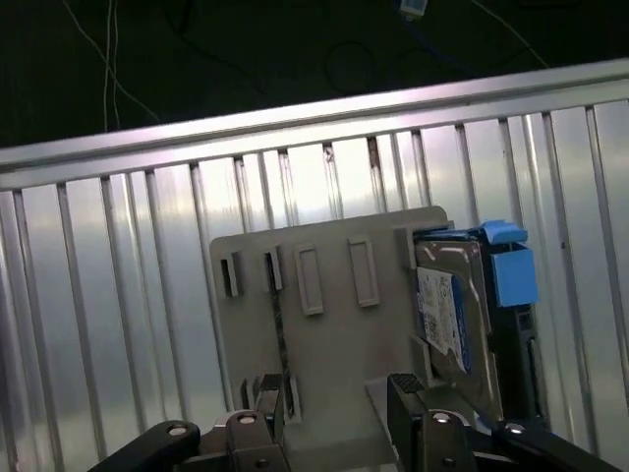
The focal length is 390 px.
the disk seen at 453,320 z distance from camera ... 23.9cm
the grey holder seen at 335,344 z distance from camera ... 33.8cm
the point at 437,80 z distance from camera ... 118.6cm
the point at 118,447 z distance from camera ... 34.2cm
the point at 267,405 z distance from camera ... 12.7cm
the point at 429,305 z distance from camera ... 28.5cm
